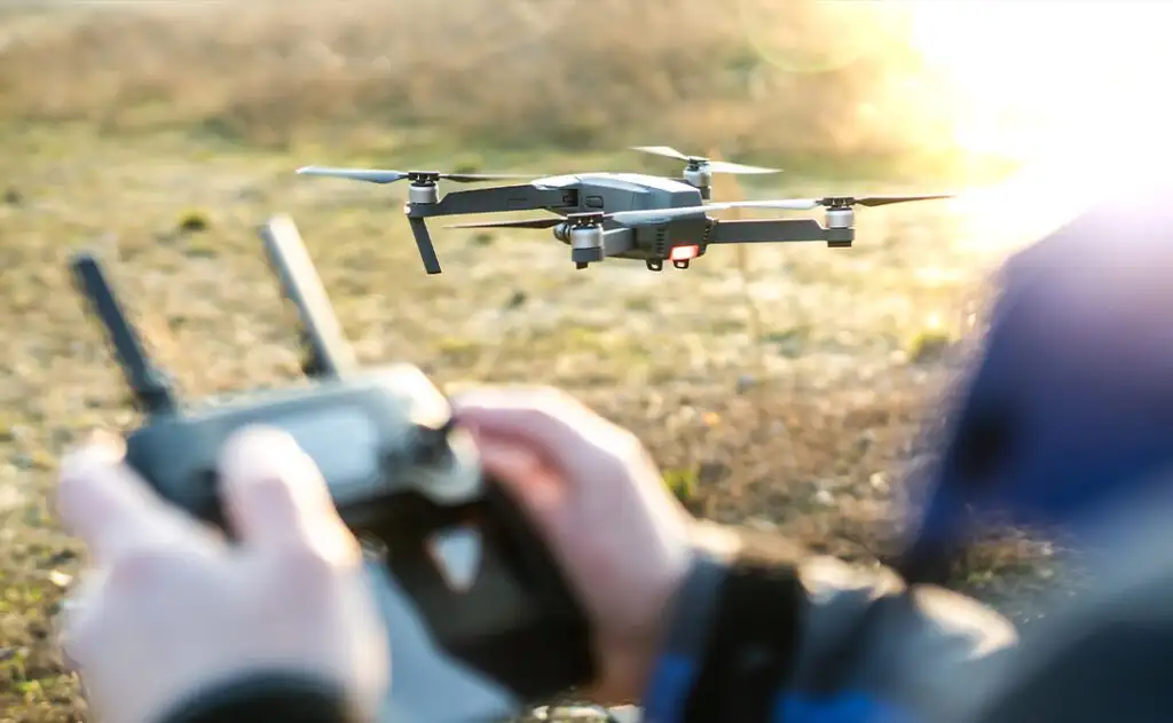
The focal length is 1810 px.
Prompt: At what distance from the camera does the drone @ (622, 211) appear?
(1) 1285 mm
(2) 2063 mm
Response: 1

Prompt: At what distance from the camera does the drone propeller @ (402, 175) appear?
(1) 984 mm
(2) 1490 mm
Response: 2

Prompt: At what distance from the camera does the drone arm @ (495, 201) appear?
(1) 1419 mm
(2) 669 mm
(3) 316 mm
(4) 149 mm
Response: 1

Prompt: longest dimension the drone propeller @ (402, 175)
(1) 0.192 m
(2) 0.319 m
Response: 1

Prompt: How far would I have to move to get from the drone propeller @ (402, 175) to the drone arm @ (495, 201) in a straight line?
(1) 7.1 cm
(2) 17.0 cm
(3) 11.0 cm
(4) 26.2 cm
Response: 3

